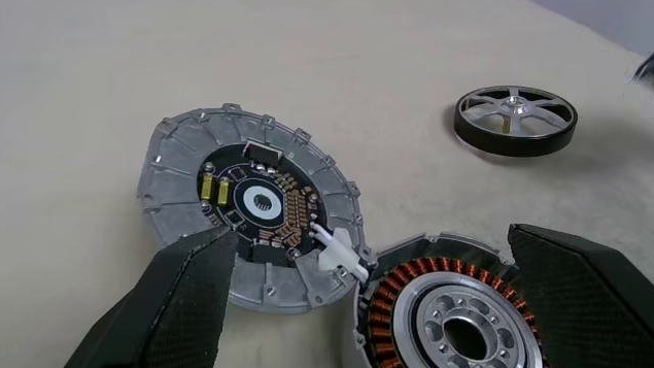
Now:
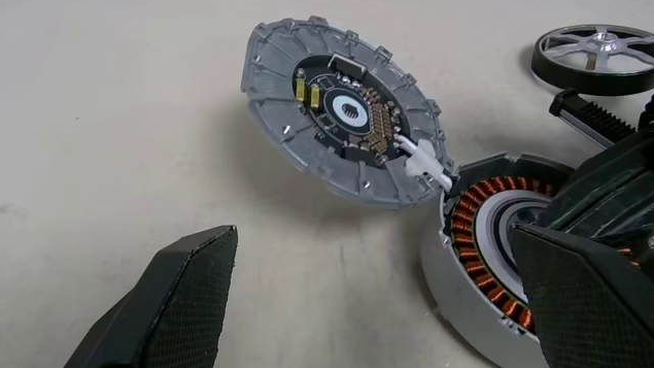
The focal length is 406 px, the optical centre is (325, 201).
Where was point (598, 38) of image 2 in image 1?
[511, 101]
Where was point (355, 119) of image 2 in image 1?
[268, 211]
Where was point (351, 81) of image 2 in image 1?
[266, 169]
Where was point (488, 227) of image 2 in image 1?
[406, 317]
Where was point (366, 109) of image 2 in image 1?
[280, 198]
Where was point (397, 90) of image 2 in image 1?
[314, 174]
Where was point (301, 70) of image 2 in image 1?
[209, 164]
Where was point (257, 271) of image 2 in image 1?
out of view
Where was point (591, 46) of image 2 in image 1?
[505, 109]
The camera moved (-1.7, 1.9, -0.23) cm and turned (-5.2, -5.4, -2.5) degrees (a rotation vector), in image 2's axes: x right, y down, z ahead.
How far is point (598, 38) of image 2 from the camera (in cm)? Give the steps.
Same point in image 1: (511, 101)
Lens distortion: too large to triangulate
Estimated depth ≈ 23.9 cm
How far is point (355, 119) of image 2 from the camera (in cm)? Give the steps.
Same point in image 1: (268, 211)
Lens distortion: small
Without the rotation = (268, 211) rotated by (5.2, 5.4, 2.5) degrees = (307, 173)
Shift in y = 173 - 119 = 54 px
Pixels from centre = 173 - 201 = -28 px
Depth = (focal length · move down - pixels from centre · move ahead) / shift = (406 · 1.9 - (-28) · (-0.23)) / 54 = (771.4 - 6.44) / 54 = 764.96 / 54 = 14.2 cm
